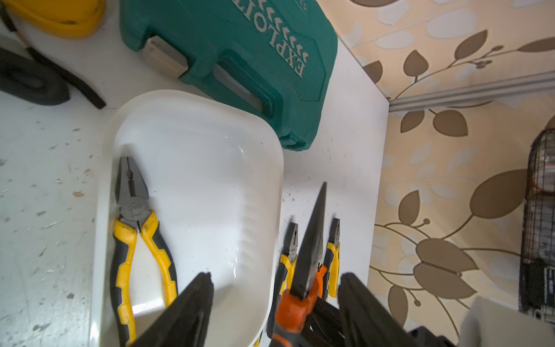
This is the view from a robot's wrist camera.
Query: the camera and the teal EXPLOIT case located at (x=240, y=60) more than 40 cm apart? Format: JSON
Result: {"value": false}
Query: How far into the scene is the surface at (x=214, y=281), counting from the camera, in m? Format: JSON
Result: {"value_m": 0.250}
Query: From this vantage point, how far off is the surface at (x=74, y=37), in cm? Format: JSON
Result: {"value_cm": 14.9}
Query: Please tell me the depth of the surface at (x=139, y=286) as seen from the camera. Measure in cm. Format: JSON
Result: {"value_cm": 19.5}
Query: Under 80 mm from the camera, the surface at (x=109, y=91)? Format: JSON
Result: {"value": false}
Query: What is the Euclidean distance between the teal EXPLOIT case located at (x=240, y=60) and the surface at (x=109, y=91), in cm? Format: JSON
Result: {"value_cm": 12.2}
